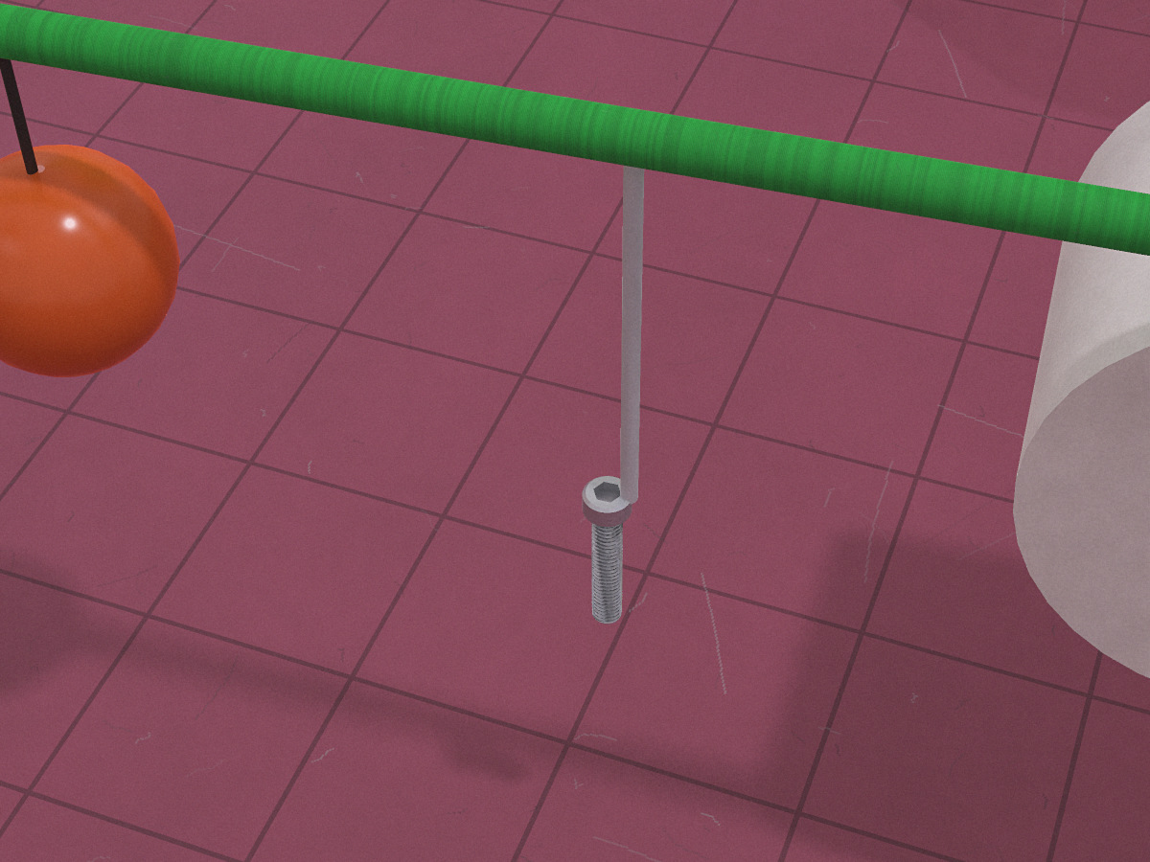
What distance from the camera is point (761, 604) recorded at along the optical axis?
19.24 inches

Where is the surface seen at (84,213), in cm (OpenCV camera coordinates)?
(-8.6, -3.8, 35.5)

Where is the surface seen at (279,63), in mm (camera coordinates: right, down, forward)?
(-47, -59, 322)

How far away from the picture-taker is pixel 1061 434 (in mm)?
330

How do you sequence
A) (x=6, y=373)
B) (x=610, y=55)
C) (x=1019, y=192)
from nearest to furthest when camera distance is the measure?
(x=1019, y=192) → (x=6, y=373) → (x=610, y=55)

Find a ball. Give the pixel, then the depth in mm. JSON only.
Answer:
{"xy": [80, 261], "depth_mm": 354}

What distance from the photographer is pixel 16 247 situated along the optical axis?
0.352 m

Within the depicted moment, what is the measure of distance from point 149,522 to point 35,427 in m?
0.049

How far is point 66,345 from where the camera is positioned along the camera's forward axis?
0.360 m

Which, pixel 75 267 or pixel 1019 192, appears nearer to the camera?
pixel 1019 192

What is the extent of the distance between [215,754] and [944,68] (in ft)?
1.083

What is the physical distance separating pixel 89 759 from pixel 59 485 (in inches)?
3.48

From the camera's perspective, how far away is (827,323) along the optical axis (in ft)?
1.835

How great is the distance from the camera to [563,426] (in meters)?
0.532

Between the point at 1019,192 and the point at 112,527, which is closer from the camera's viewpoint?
the point at 1019,192

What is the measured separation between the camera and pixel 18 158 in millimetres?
362

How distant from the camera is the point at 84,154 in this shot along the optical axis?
0.365m
